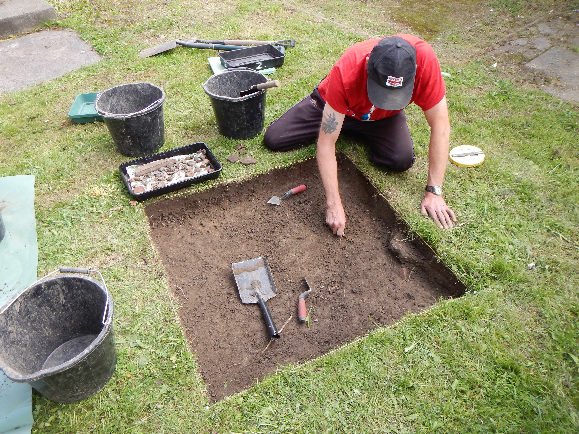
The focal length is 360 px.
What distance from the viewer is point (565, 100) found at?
14.0ft

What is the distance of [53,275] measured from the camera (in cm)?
267

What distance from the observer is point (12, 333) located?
6.52 ft

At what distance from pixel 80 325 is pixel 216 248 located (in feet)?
3.80

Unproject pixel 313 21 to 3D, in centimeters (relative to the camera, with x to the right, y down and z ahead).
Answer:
(42, -342, 630)

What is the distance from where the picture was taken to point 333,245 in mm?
3143

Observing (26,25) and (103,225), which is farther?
(26,25)

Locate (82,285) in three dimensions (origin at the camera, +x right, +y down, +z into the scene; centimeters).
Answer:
(-122, 40, 212)

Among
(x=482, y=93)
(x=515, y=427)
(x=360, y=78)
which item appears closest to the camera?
(x=515, y=427)

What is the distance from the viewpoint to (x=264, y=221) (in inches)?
131

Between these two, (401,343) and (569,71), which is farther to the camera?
(569,71)

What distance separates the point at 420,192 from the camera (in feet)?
10.9

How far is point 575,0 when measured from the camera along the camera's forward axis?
20.7 feet

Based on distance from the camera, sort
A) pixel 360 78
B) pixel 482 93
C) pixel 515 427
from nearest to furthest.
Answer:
pixel 515 427 → pixel 360 78 → pixel 482 93

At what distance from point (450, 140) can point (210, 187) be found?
8.50ft

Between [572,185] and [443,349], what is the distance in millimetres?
2186

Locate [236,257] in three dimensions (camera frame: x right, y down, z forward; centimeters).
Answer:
(-45, 34, 305)

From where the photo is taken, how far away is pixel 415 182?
11.2 feet

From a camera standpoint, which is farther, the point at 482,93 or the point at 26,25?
the point at 26,25

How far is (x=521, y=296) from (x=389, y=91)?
67.1 inches

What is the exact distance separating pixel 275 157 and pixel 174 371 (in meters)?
2.29

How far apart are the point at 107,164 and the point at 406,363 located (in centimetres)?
322

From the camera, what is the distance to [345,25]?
6207 millimetres
